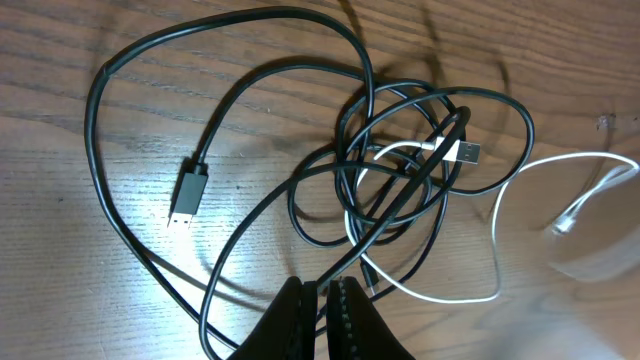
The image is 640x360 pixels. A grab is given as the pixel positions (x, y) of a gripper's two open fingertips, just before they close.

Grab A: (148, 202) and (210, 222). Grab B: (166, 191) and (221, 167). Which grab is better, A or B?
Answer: A

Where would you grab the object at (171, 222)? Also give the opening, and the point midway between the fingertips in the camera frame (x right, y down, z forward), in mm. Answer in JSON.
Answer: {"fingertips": [[162, 169], [224, 184]], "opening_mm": 36, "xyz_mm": [-75, -2, 191]}

